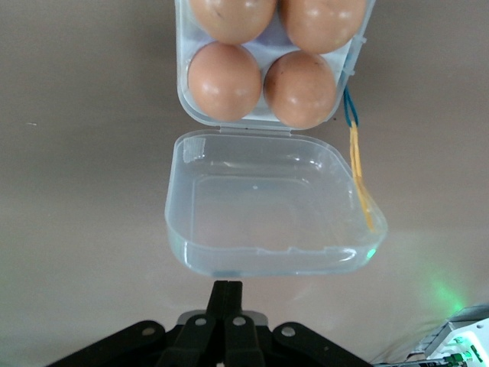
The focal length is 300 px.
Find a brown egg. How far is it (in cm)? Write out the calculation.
Position in the image: (224, 80)
Endpoints: (187, 76), (261, 88)
Size in pixels = sqrt((261 - 187)**2 + (88 - 76)**2) = 75 px
Actual size ~ 4.2 cm
Distance from the camera = focal length * actual size / size in pixels = 300 * 4.2 / 75 = 16.8 cm
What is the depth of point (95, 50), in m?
0.188
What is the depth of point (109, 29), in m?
0.181
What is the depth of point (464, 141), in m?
0.275
